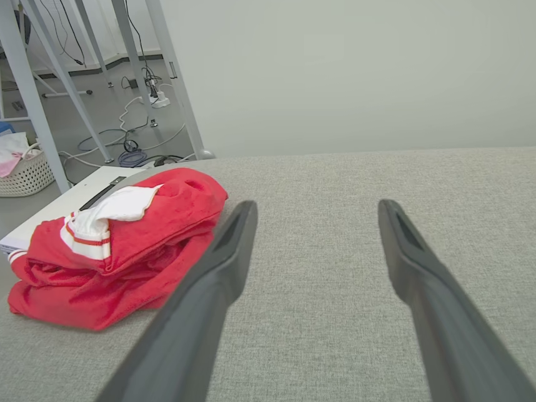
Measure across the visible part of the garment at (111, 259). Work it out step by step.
Actual size ≈ 20.7 cm
Edges: (9, 303), (219, 214)
Size in the image = √((219 - 9)² + (303 - 214)²) = 228 px
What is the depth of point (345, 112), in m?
0.672
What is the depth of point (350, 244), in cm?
29.7
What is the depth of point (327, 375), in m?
0.208
